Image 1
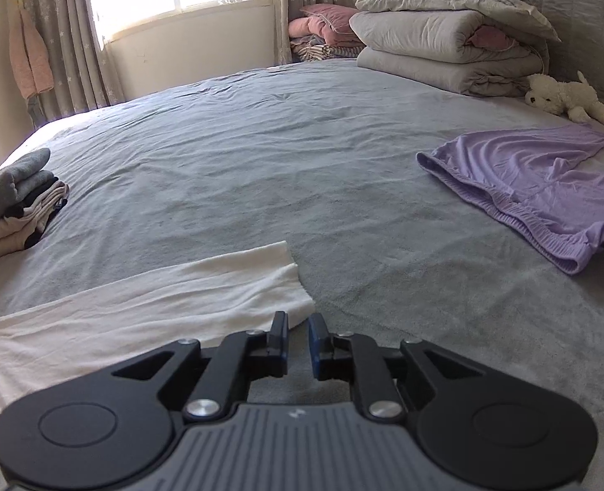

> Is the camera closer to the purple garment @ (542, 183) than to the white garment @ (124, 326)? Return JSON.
{"value": false}
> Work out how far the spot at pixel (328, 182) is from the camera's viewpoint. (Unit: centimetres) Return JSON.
{"value_cm": 32.7}
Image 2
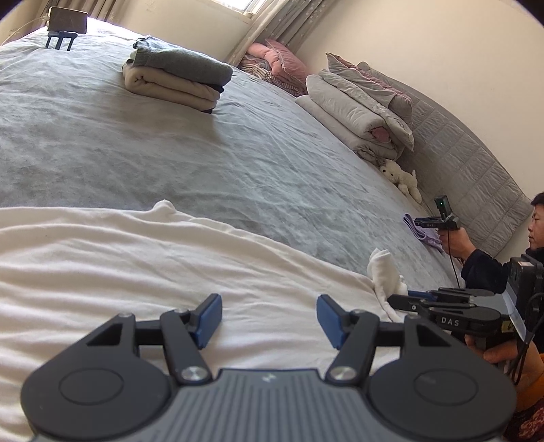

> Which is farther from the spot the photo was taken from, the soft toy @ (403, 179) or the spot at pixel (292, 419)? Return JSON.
{"value": "soft toy @ (403, 179)"}
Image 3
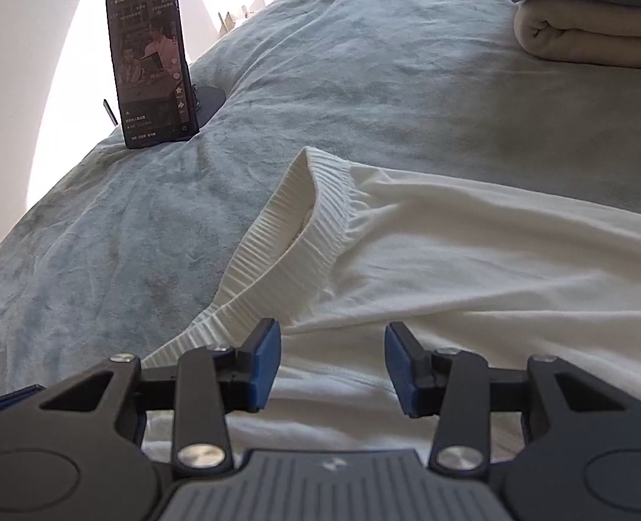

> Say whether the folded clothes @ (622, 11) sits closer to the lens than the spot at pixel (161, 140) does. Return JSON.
{"value": true}
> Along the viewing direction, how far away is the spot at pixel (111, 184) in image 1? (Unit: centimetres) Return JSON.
{"value_cm": 39.2}
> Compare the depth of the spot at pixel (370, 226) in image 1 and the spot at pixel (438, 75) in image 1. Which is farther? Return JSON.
{"value": "spot at pixel (438, 75) in image 1"}
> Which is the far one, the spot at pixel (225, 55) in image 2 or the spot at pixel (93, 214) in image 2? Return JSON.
{"value": "spot at pixel (225, 55) in image 2"}
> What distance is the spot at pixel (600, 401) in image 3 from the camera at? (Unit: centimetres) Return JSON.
{"value_cm": 6.8}
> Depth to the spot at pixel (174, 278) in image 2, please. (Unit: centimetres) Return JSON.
{"value_cm": 16.0}
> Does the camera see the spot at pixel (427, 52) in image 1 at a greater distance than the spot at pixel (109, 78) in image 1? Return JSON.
{"value": false}
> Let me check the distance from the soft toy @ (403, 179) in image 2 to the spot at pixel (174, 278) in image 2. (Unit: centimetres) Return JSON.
{"value_cm": 143.4}
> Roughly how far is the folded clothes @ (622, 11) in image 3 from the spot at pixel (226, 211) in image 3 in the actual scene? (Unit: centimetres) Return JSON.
{"value_cm": 32.9}
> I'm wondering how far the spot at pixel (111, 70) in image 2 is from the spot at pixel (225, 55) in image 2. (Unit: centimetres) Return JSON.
{"value_cm": 229.8}
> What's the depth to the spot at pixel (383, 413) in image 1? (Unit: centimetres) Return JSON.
{"value_cm": 5.4}
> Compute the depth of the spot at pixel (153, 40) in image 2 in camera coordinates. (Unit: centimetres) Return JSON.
{"value_cm": 35.7}
